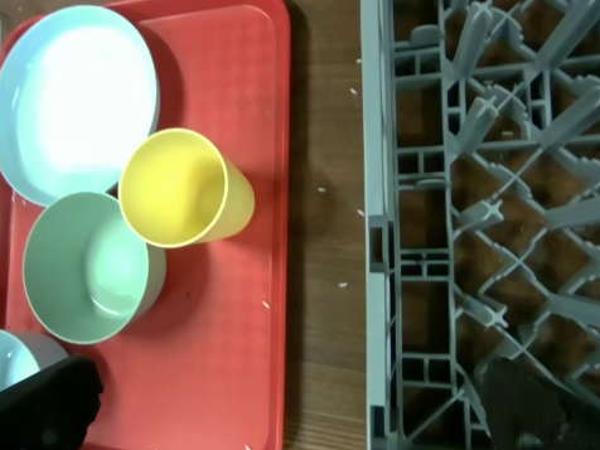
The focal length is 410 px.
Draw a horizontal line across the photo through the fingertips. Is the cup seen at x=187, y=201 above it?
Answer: Yes.
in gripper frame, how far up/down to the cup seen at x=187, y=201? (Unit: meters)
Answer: 0.045 meters down.
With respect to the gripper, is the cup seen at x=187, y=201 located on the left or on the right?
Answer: Left.
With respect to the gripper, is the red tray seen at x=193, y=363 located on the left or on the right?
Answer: Left.
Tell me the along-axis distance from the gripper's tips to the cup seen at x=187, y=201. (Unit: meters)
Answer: 0.230 meters.
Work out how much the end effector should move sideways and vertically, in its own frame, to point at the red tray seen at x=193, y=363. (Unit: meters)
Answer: 0.079 meters left; 0.171 meters down.
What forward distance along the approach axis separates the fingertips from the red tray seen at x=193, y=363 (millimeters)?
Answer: 186 millimeters.
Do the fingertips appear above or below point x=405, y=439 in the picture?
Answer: Above.
